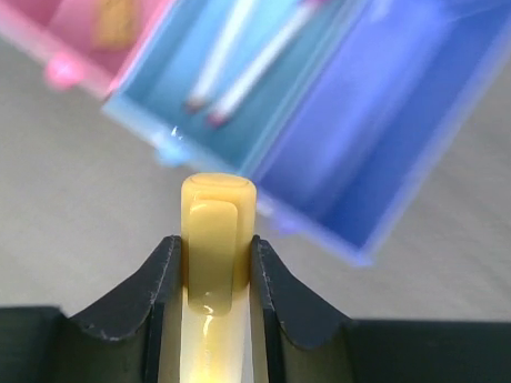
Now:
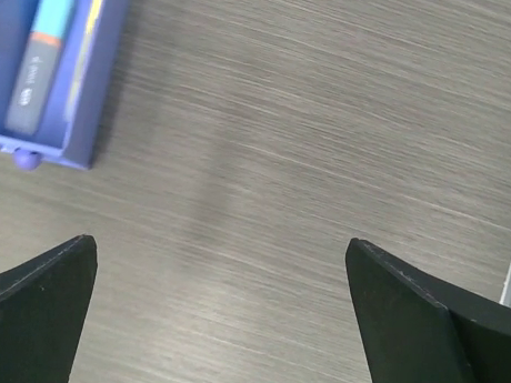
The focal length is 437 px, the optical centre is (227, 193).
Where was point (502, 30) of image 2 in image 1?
out of view
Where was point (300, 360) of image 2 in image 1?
out of view
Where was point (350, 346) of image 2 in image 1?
out of view
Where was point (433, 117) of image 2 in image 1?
out of view
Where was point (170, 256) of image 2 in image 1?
hidden
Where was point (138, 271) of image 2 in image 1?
hidden
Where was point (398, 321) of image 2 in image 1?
on the gripper
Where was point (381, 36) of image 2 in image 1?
out of view
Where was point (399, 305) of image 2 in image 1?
on the gripper
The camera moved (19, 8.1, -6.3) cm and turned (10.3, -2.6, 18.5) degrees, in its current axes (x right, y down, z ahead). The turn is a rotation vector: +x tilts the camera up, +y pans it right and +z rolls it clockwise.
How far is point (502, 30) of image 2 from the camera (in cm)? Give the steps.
Same point in image 1: out of view, so can't triangulate
Estimated depth: about 36.9 cm
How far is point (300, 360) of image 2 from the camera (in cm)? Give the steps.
Same point in image 1: out of view, so can't triangulate
Estimated depth: about 34.4 cm
